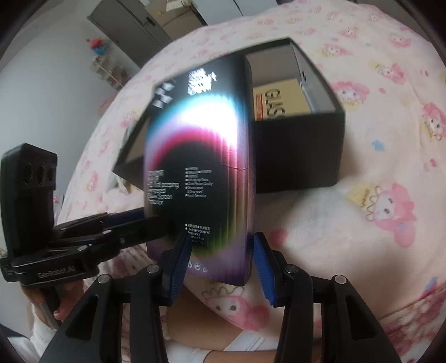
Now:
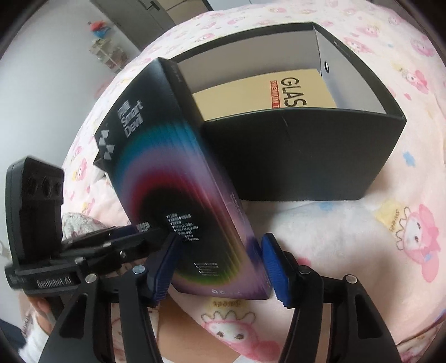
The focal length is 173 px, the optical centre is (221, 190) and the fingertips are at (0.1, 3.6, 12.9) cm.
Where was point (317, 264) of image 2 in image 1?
[294, 242]
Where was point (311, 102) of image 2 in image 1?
[288, 110]
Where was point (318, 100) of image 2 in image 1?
[294, 108]
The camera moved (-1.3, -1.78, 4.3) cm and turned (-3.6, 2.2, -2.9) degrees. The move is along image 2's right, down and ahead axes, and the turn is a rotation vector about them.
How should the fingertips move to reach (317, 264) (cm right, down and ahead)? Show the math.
Match in image 1: (294, 242)
Lens distortion: too large to triangulate
Depth ≈ 11.5 cm
Right of the camera ≈ 7.9 cm
Down from the camera ≈ 6.0 cm
From the fingertips = (right, down, depth) − fingertips = (7.9, 6.0, 11.5) − (0.1, 3.6, 12.9) = (7.8, 2.4, -1.4) cm
Between the fingers? no
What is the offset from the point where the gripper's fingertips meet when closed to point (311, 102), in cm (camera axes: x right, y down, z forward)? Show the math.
Match in image 1: (288, 110)
Lens distortion: too large to triangulate
Depth ≈ 16.5 cm
Right of the camera ≈ 10.8 cm
Down from the camera ≈ -10.5 cm
From the fingertips = (right, down, depth) − fingertips = (10.8, -10.5, 16.5) − (0.1, 3.6, 12.9) = (10.7, -14.1, 3.6) cm
Between the fingers? no
